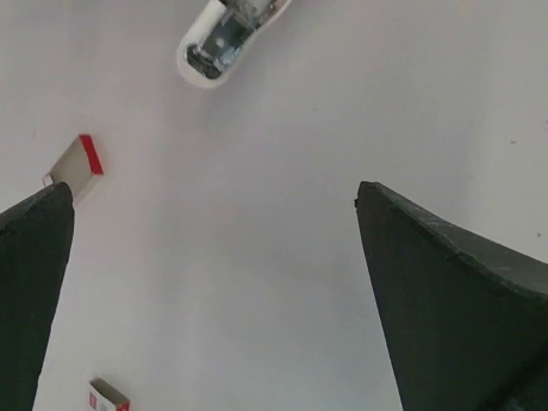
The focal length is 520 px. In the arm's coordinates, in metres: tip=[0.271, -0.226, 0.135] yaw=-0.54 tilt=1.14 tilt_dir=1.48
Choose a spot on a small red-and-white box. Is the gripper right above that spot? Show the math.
Small red-and-white box: at (100, 388)
Spot straight below the gripper: (397, 187)
Error right in the picture ~ -0.229 m
Error up in the picture ~ -0.151 m
Picture right, in the arm's axes = (cos(yaw), sin(yaw)) = (cos(-0.54), sin(-0.54)) = (0.858, -0.514)
Picture up, in the arm's axes = (-sin(yaw), cos(yaw)) = (0.514, 0.858)
Move = error right * picture right + error up * picture up = -0.229 * (0.858, -0.514) + (-0.151) * (0.514, 0.858) = (-0.274, -0.012) m
New position = tip + move = (0.271, -0.226) + (-0.274, -0.012) = (-0.003, -0.238) m
Length of the move = sqrt((-0.274)**2 + (-0.012)**2) = 0.274 m
Lined up (within 0.02 m)? 0.274 >= 0.02, so no
